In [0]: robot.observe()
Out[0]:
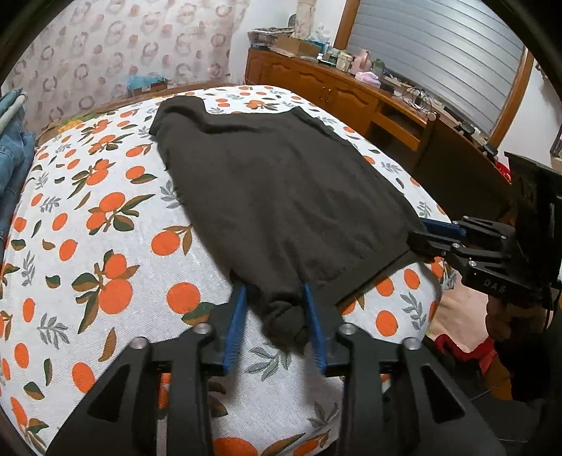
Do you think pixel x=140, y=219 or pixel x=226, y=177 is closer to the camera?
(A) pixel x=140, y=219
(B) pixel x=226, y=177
(A) pixel x=140, y=219
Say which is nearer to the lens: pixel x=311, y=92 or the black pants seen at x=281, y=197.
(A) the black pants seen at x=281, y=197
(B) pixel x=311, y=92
(A) the black pants seen at x=281, y=197
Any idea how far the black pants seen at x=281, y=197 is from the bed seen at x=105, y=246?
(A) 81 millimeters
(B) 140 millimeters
(B) 140 millimeters
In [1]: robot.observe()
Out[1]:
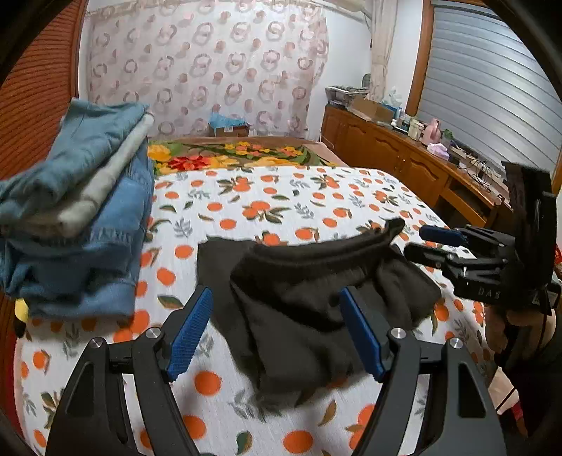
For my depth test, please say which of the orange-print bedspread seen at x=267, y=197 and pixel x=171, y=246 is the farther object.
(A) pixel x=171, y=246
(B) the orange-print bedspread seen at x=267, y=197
(B) the orange-print bedspread seen at x=267, y=197
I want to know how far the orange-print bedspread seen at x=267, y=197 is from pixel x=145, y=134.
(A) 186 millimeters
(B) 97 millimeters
(A) 186 millimeters
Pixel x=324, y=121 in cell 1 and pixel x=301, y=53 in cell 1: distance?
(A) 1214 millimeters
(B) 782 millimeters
(B) 782 millimeters
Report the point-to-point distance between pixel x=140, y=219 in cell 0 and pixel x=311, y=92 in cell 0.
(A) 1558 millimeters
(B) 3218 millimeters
(A) 1558 millimeters
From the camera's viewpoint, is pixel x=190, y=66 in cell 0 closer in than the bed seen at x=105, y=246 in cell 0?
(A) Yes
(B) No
(B) No
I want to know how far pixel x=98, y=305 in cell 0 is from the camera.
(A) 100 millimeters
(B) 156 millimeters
(A) 100 millimeters
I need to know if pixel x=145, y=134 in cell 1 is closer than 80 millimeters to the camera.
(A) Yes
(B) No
(B) No
